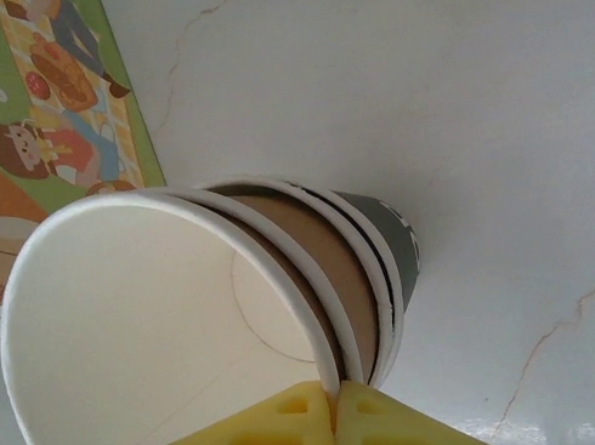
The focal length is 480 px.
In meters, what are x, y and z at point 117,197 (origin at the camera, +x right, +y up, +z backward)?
(-0.035, 0.005, -0.096)

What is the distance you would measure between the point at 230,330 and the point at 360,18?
17.3 cm

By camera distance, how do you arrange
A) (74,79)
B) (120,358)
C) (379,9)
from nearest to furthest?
(120,358) → (379,9) → (74,79)

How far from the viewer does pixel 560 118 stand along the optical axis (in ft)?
0.700

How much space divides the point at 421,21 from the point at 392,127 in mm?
54

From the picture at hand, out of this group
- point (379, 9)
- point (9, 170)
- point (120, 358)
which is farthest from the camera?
point (379, 9)

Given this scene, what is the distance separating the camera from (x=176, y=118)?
30.1 cm

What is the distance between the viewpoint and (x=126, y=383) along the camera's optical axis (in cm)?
14.1

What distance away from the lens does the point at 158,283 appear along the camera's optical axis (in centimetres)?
14.9

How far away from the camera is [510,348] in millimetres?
232

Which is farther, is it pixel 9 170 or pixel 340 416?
pixel 9 170

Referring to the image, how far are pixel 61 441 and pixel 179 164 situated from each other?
20.3cm

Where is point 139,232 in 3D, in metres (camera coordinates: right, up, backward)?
(-0.042, -0.003, -0.130)

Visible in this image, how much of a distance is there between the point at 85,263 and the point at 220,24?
7.95 inches

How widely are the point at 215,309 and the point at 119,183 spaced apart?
0.471 ft

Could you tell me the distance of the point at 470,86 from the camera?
9.00 inches

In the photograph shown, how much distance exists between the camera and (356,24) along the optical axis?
0.817ft

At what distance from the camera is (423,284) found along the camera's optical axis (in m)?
0.248

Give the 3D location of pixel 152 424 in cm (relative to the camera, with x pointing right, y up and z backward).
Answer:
(-4.2, -5.9, -14.0)

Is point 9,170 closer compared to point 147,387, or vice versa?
point 147,387

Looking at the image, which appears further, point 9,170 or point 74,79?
point 74,79

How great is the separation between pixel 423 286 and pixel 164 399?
0.489 feet

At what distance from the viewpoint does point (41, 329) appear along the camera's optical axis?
12.3 cm
